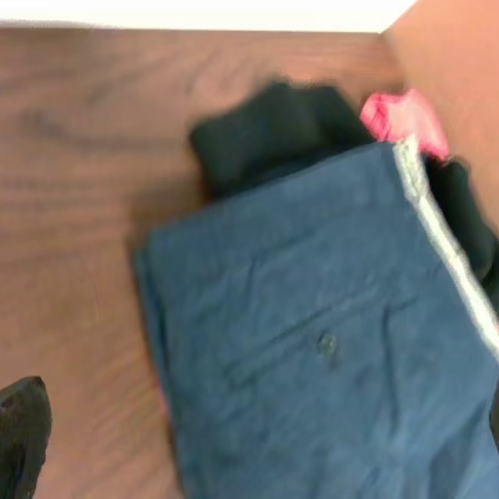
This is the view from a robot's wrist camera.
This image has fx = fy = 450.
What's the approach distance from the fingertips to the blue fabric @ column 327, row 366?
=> 16.4 centimeters.
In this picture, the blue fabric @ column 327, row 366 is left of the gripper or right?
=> Right.
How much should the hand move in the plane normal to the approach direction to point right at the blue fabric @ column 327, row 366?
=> Right 3.9 centimeters, down 12.2 centimeters.
